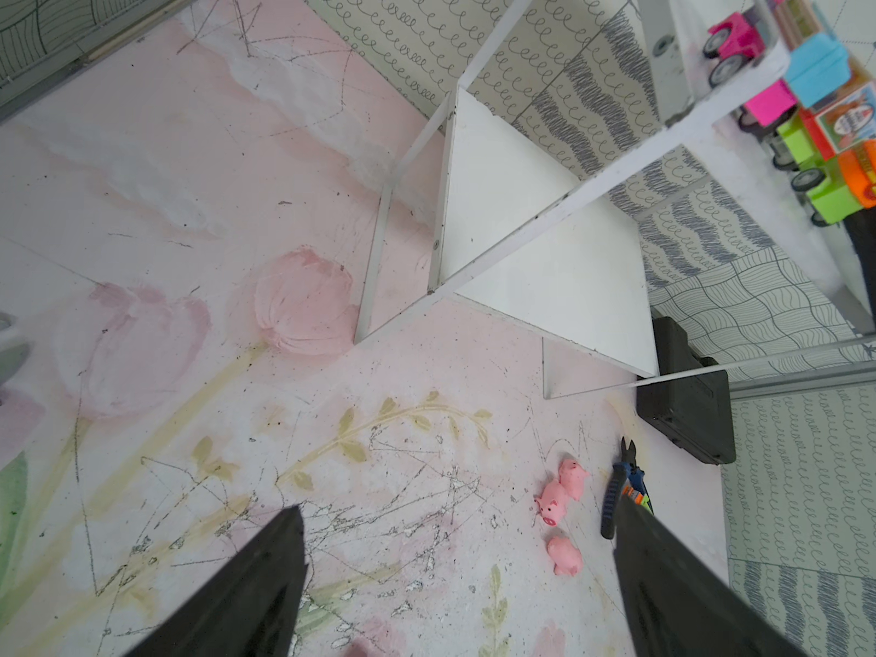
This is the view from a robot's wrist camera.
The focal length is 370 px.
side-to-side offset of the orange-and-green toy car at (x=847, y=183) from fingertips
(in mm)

The side offset from the fingertips to the orange-and-green toy car at (x=847, y=183) works out to 194 mm right.

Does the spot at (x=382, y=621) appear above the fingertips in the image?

No.

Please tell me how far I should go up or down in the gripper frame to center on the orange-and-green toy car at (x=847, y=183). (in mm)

The up/down offset of the orange-and-green toy car at (x=847, y=183) from the tool axis, in the gripper's frame, is 61 mm up.

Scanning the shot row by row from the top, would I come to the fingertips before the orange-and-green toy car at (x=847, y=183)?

No.

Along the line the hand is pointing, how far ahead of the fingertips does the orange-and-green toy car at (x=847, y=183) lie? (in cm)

Measured along the approach axis, the fingertips are short of the orange-and-green toy car at (x=847, y=183) by 13.2 cm.

